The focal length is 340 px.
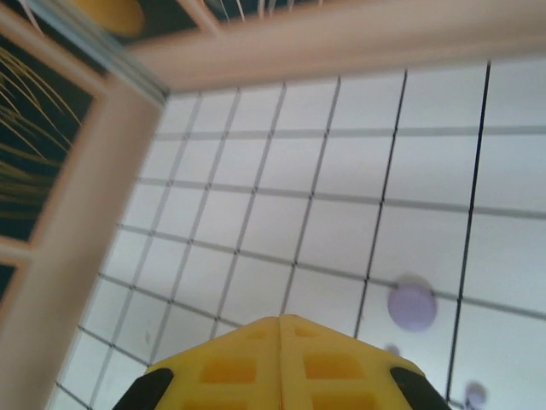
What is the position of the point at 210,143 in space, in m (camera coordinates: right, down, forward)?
(-0.116, -0.120, 0.625)

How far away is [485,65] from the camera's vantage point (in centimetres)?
42.4

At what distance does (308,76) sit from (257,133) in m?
0.128

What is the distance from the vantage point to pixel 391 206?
422mm

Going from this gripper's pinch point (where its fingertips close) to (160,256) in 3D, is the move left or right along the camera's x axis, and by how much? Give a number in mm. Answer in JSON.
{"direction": "left", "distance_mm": 197}

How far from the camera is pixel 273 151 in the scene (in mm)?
545

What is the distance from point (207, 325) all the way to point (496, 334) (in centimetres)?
35.8

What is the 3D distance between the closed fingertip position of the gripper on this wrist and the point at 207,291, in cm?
44.2

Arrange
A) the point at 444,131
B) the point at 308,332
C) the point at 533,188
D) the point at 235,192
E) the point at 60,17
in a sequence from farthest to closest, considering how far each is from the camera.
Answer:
the point at 60,17 → the point at 235,192 → the point at 444,131 → the point at 533,188 → the point at 308,332

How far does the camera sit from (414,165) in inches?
16.74

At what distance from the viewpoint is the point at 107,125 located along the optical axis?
0.703 meters

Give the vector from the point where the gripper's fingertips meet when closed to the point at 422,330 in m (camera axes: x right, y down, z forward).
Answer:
(0.159, 0.097, 0.266)

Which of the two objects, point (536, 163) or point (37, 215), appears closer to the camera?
point (536, 163)

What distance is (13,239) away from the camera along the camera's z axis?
58.3 centimetres

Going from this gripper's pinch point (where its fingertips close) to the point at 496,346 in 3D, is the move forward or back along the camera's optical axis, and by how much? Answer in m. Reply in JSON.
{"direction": "forward", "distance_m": 0.231}

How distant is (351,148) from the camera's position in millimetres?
477

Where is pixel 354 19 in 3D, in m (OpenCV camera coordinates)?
(0.112, -0.260, 0.459)

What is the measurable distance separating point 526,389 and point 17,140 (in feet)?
2.550

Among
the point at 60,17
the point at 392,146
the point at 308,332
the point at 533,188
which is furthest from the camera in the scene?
the point at 60,17

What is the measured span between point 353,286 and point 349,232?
0.069 metres

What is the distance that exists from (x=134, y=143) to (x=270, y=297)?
1.647 feet

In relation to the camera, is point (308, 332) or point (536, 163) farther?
point (536, 163)

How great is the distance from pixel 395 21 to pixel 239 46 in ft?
0.851

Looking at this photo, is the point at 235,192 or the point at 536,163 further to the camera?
the point at 235,192

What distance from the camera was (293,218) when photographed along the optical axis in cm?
48.4

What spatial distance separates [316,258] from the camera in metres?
0.447

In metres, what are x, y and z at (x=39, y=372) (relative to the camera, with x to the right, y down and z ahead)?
(-0.443, 0.312, 0.635)
